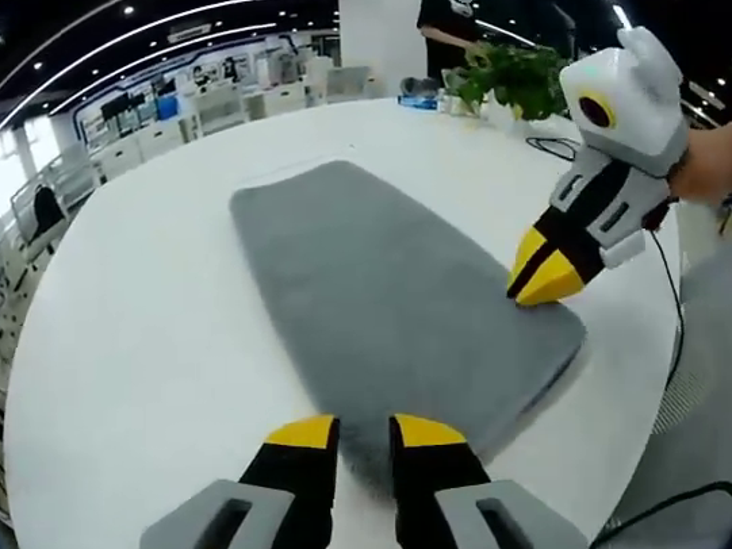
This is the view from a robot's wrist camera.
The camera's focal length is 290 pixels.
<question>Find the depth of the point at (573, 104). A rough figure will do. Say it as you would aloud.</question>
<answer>thirteen centimetres</answer>
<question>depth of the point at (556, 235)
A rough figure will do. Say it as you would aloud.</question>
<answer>sixteen centimetres</answer>
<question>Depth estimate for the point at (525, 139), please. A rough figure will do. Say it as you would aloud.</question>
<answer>sixty-three centimetres</answer>
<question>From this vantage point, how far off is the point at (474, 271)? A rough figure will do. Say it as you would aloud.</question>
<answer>twenty-one centimetres</answer>
